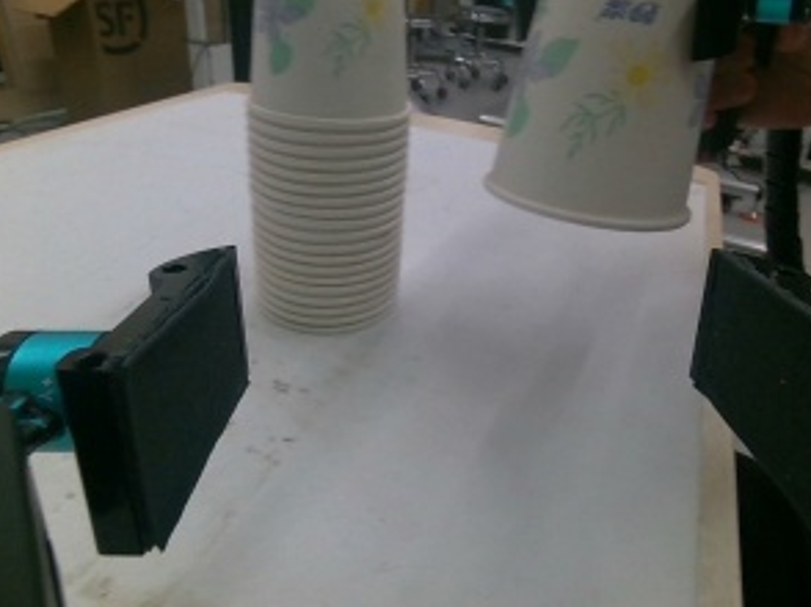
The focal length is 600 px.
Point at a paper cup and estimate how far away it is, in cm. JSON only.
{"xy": [597, 150], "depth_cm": 17.9}
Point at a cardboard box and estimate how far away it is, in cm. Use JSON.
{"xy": [114, 20], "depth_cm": 224.1}
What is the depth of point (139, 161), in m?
0.457
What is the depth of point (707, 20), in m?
0.163
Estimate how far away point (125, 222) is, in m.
0.367
